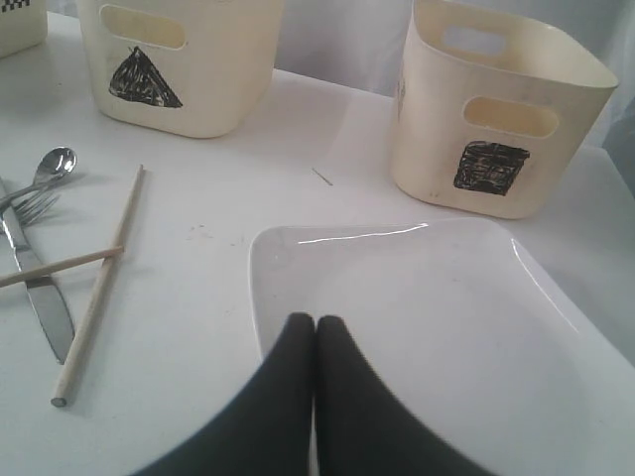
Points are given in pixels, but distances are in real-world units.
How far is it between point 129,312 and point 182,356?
0.160 ft

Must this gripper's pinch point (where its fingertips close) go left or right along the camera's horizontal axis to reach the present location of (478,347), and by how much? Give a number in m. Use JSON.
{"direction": "right", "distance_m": 0.114}

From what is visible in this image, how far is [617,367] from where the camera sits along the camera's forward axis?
345 millimetres

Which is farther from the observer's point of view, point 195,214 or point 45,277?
point 195,214

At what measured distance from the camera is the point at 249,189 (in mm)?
451

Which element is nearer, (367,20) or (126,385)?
(126,385)

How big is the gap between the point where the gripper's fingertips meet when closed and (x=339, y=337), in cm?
1.8

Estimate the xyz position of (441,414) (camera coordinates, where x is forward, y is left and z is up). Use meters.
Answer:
(0.295, -0.075, -0.118)

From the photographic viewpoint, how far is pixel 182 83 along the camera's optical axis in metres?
0.445

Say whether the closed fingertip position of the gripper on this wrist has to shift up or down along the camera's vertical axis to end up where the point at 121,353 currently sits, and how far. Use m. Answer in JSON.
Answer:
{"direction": "down", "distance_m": 0.049}

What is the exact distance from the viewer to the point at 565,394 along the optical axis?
0.323 meters

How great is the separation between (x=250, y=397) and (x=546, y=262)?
0.420 metres

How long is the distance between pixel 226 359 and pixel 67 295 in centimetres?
11.3

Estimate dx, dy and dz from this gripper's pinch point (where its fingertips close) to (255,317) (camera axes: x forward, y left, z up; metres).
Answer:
(0.204, 0.040, -0.035)

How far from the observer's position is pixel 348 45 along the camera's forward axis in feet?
2.399

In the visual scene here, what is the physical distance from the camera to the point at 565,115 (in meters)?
0.401

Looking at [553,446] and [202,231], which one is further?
[202,231]

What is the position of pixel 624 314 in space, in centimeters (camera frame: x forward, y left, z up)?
(40.0, -24.9, -7.9)

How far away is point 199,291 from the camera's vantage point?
1.115 feet

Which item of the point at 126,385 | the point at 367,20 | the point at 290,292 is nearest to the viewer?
the point at 126,385

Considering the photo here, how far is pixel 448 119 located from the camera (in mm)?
424

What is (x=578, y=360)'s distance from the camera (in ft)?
1.143

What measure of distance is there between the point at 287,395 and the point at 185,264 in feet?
0.963

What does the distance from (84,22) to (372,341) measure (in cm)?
34.9

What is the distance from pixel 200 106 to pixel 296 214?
5.58 inches

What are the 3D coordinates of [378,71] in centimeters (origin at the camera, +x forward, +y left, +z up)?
(74.8, -9.5, 22.2)

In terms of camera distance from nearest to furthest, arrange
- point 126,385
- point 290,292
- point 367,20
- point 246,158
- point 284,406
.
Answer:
point 284,406
point 126,385
point 290,292
point 246,158
point 367,20
